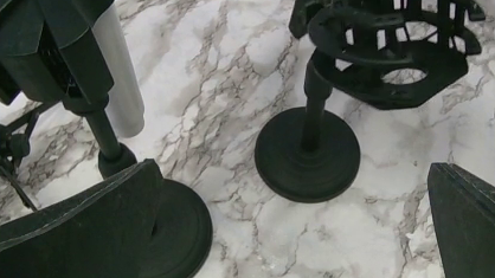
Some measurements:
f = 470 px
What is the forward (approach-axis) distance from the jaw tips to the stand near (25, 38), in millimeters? 57 millimeters.
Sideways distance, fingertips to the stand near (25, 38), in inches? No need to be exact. 4 inches left.
